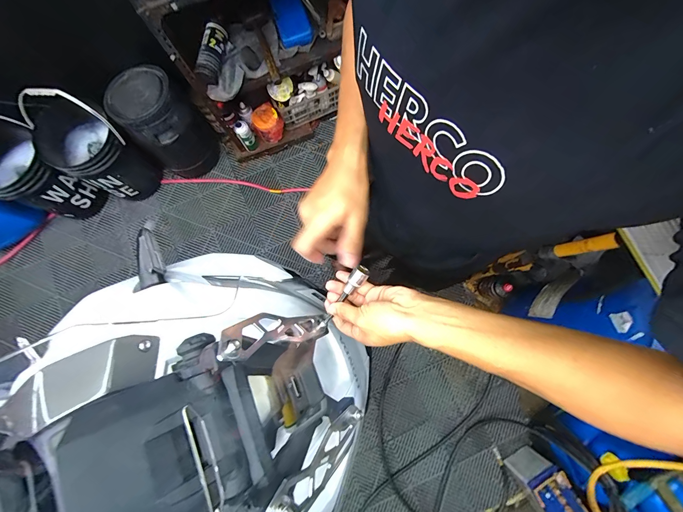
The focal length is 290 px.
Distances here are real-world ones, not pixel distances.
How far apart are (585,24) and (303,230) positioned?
270 millimetres

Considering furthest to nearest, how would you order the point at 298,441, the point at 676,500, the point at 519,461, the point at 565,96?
the point at 519,461 → the point at 676,500 → the point at 298,441 → the point at 565,96

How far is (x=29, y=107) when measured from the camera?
3.413 ft

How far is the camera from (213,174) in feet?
4.783

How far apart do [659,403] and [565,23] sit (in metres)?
0.267

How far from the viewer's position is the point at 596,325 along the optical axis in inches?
29.09

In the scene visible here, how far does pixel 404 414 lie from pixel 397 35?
1371 mm

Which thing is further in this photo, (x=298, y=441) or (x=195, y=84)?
(x=195, y=84)

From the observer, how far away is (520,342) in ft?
0.897

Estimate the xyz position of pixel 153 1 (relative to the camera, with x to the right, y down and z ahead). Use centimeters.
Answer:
(-45.8, -61.9, 71.4)

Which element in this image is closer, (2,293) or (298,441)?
(298,441)

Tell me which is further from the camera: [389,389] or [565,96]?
[389,389]

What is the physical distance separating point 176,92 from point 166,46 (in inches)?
13.43

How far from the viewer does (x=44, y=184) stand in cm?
115.8

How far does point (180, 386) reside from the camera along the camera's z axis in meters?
0.316

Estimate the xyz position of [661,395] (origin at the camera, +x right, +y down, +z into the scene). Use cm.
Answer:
(23.7, 10.3, 21.7)

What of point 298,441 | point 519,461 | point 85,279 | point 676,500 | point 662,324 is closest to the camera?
point 662,324

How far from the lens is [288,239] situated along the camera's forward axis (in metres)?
1.421

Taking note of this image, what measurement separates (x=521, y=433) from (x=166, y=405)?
143.1 cm

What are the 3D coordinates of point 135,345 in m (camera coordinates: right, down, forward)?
(-0.261, 0.113, 0.372)

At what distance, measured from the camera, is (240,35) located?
3.613 ft

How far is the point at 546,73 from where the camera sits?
0.146 m

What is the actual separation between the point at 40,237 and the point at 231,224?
35.28 inches
